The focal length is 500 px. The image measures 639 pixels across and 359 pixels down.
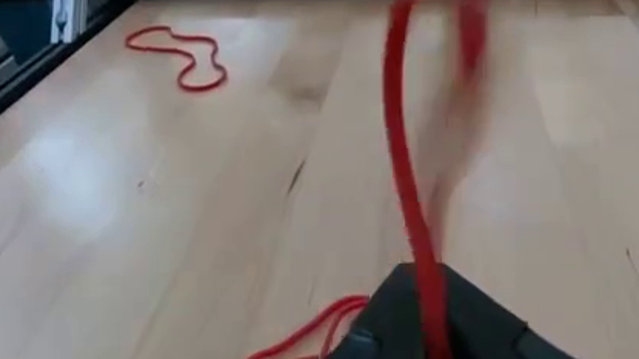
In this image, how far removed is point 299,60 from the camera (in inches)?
15.79

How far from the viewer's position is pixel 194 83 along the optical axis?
387mm

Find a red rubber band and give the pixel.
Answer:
[405, 167]

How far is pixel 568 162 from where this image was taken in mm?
266

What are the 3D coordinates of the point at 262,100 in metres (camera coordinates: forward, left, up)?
(0.355, 0.038, 0.053)

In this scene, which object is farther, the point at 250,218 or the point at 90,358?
the point at 250,218

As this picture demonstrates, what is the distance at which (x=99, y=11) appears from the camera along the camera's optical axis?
1.699 feet

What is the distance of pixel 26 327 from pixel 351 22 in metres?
0.34

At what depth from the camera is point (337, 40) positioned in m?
0.42

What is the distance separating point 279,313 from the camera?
210 mm

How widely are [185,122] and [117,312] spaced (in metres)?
0.15

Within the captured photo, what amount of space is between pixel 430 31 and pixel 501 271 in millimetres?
248

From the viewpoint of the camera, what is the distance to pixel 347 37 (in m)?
0.43

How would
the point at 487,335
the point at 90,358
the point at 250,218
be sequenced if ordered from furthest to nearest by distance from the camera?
the point at 250,218, the point at 90,358, the point at 487,335

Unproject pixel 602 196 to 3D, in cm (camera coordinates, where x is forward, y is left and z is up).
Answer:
(24.2, -14.4, -0.8)

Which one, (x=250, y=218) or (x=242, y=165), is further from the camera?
(x=242, y=165)

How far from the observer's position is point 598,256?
21.2 centimetres

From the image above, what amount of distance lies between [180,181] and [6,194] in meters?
0.10
